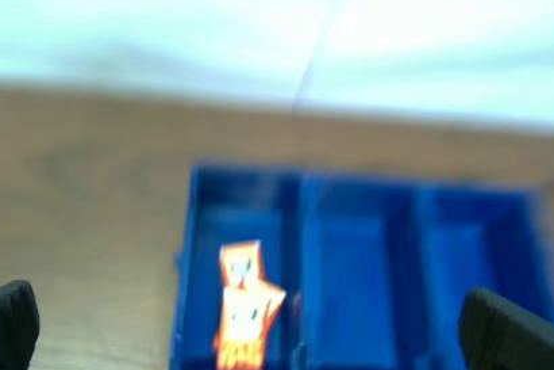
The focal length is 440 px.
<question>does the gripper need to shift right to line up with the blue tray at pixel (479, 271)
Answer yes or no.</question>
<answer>Yes.</answer>
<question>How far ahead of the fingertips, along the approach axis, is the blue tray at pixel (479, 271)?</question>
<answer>27.4 centimetres.</answer>
